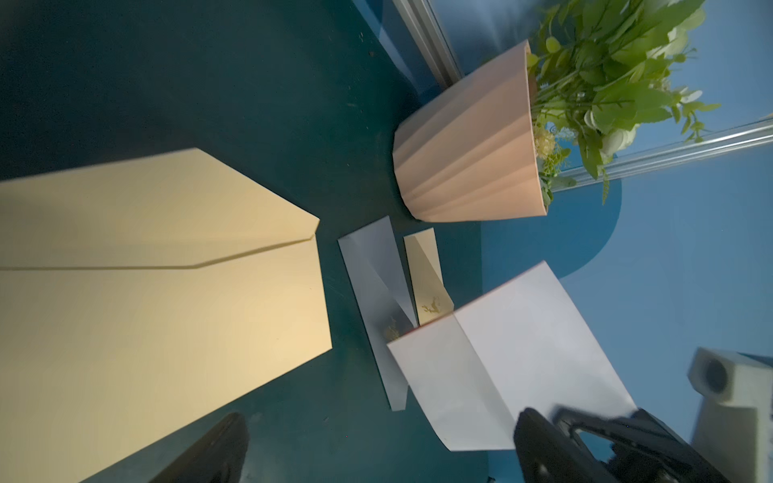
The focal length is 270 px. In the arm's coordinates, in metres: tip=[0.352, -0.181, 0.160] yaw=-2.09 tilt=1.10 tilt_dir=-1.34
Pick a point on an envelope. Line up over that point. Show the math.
Envelope: at (162, 296)
Going straight down, the gripper lands at: (199, 364)
Error right in the picture ≈ -0.026 m
Error up in the picture ≈ 0.041 m
Picture right, in the arm's axes = (cos(yaw), sin(yaw)) = (cos(-2.09), sin(-2.09)) = (-0.496, -0.868)
Picture up, in the arm's axes = (-sin(yaw), cos(yaw)) = (0.868, -0.496)
Move = error right × picture right + error up × picture up = -0.026 × (-0.496, -0.868) + 0.041 × (0.868, -0.496) = (0.048, 0.002) m
New position = tip + move = (0.352, -0.181) + (0.048, 0.002) = (0.400, -0.179) m
Distance to move = √(0.048² + 0.002²) = 0.048 m
Lined up already (within 0.02 m)? 0.048 ≥ 0.02, so no
